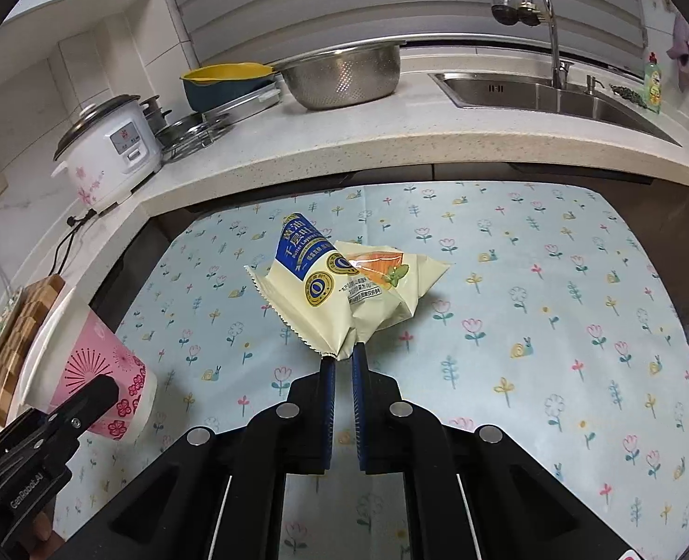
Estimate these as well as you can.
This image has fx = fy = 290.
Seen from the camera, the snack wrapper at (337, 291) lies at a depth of 11.8 centimeters.
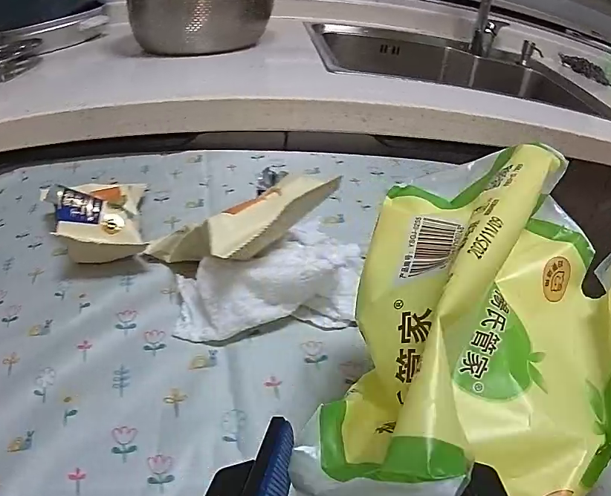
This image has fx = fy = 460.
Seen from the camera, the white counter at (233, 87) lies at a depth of 51.4 centimeters.
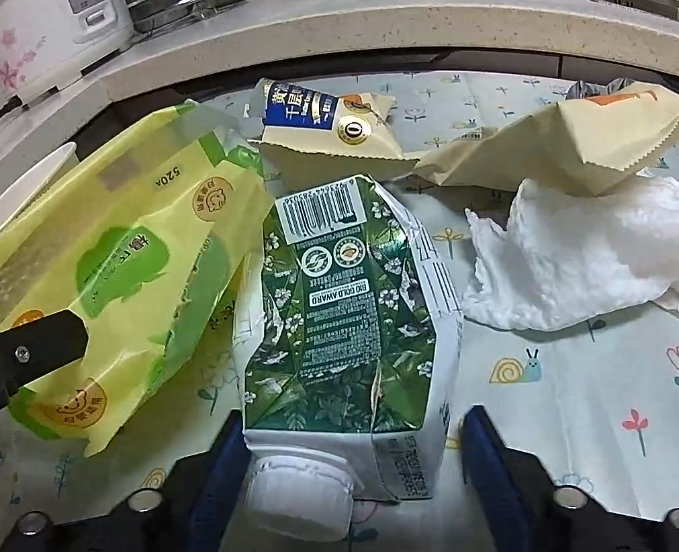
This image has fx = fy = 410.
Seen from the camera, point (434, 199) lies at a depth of 21.0 centimeters.
